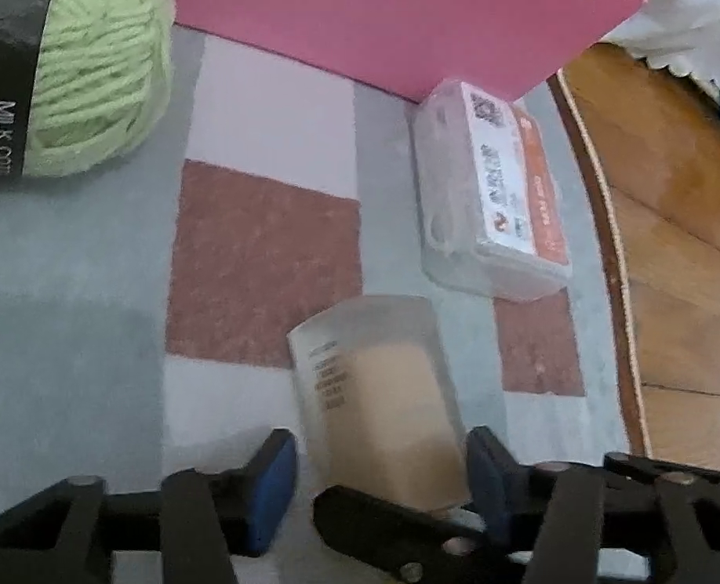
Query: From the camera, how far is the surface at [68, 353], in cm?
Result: 14.6 centimeters
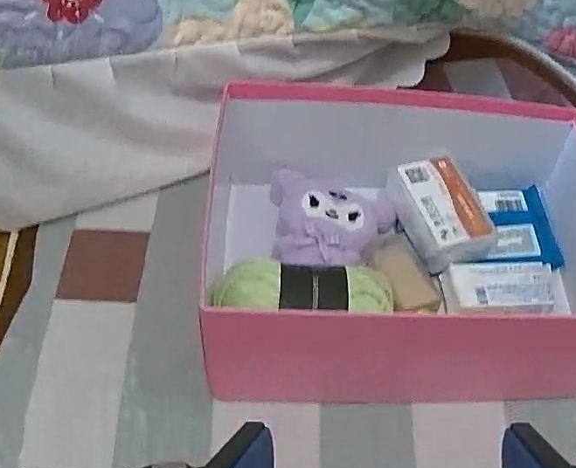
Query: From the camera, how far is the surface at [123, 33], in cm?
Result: 46.4 centimeters
